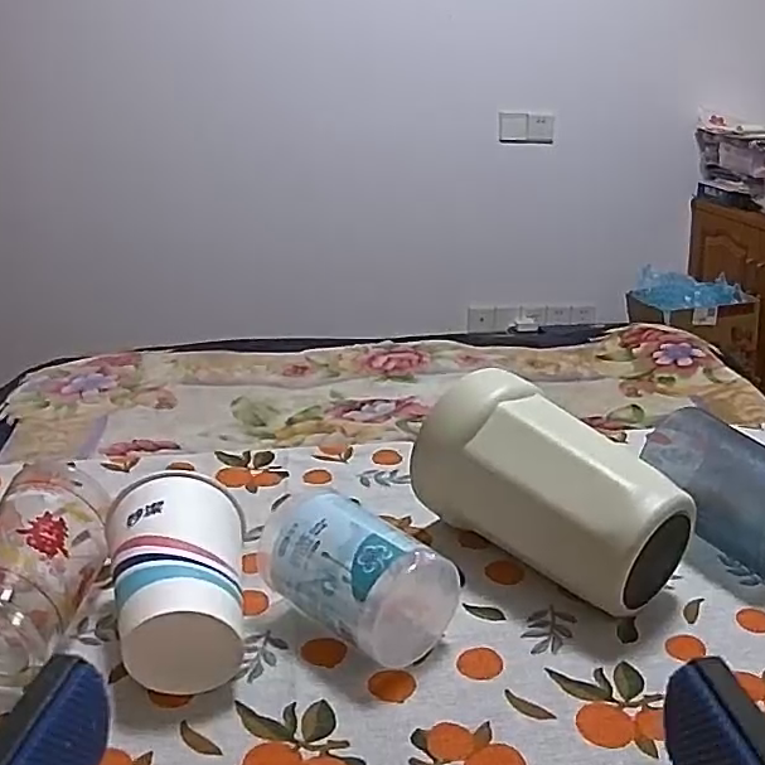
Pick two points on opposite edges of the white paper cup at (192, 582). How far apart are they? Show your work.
Physical size ≈ 5.3 cm
Edges: (115, 582), (240, 582)
Size in the image = 240 − 115 = 125 px
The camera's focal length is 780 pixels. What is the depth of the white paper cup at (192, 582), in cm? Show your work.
Depth = focal length × physical size / size in the image = 780 × 5.3 / 125 = 33.1 cm
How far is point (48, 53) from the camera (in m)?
1.82
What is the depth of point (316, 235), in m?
2.20
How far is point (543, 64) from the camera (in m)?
2.07
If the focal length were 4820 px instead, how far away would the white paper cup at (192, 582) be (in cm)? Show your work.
Depth = focal length × physical size / size in the image = 4820 × 5.3 / 125 = 204.4 cm
